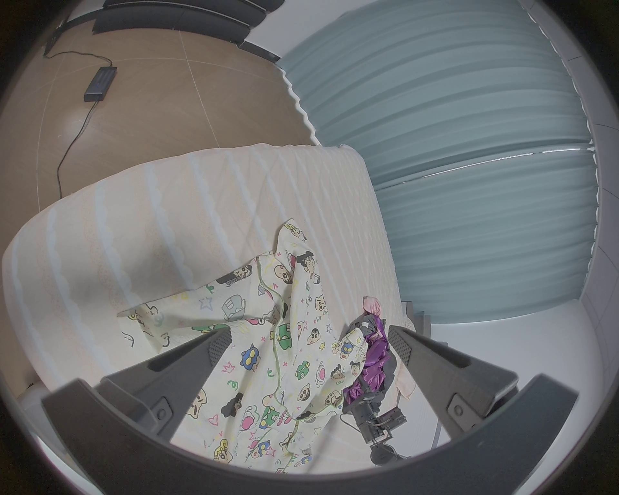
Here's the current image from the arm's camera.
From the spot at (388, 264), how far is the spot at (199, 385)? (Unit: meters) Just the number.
1.19
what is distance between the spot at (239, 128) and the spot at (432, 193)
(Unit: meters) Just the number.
1.45
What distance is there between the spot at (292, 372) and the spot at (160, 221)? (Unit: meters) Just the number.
0.36
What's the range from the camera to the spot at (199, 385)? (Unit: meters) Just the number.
0.05
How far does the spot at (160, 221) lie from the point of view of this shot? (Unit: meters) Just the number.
0.17
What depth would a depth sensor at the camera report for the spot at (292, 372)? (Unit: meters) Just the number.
0.30
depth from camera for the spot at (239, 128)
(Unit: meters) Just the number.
0.77
